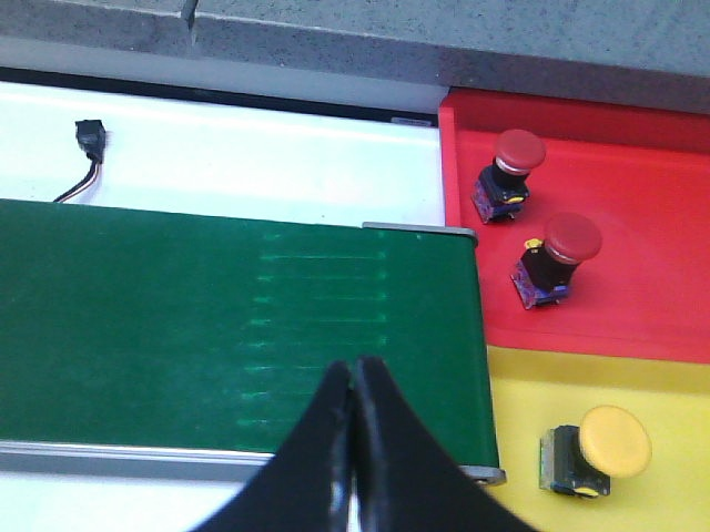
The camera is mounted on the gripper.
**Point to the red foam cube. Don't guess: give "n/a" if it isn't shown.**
n/a

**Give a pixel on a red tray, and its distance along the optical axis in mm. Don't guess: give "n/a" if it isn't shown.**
column 656, row 300, 433 millimetres

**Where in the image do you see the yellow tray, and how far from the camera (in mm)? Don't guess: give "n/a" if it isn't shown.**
column 666, row 488, 355 millimetres

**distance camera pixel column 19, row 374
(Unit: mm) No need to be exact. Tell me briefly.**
Estimated at 292 millimetres.

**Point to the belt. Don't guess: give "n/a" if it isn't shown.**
column 222, row 321

